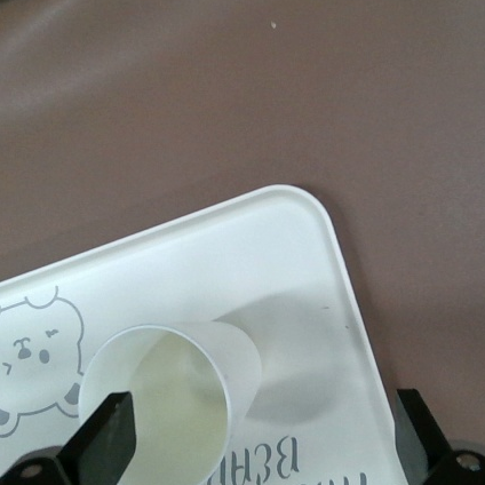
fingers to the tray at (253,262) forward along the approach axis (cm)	11.7
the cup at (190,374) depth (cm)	27.3
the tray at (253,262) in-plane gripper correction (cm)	1.3 to the left, 3.0 up
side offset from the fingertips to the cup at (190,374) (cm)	5.2 to the left
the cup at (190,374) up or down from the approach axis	down
